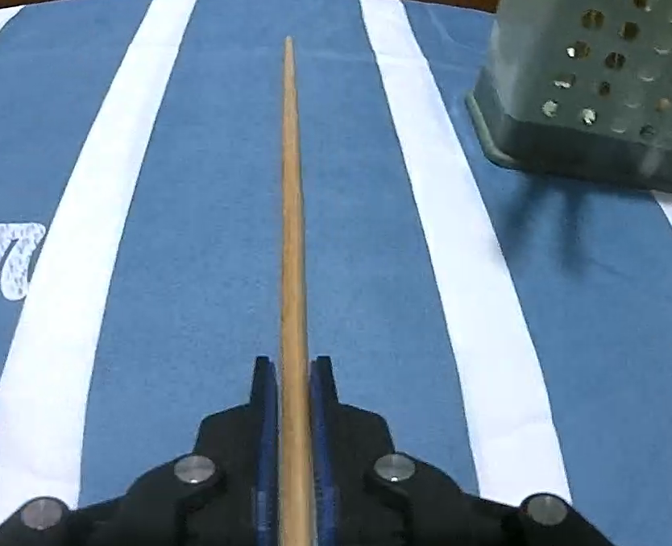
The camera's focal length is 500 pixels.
- the grey-green perforated utensil holder located at (640, 51) camera range: 15 cm
- the grey-green perforated utensil holder located at (640, 51) to the spot at (80, 117) straight line: 24 cm
- measured depth of the wooden chopstick located at (294, 292): 14 cm
